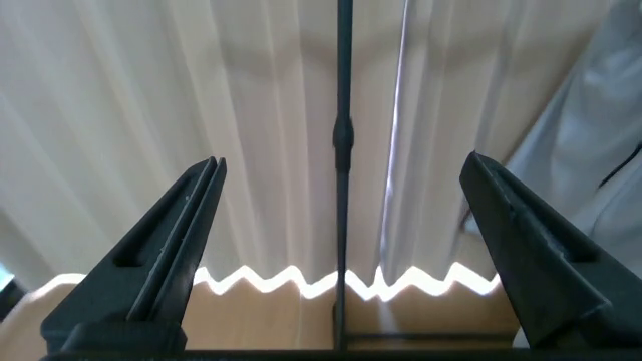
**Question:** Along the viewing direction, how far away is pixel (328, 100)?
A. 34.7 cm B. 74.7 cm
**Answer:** B.

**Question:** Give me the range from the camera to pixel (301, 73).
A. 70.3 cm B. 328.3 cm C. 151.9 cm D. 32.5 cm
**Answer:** A.

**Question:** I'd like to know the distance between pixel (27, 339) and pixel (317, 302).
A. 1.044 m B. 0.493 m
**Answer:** A.

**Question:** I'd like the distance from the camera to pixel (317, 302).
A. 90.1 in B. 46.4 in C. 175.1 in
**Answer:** B.

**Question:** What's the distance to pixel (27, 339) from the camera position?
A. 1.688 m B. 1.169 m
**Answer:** B.

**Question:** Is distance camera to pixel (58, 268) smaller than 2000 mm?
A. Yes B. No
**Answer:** A.

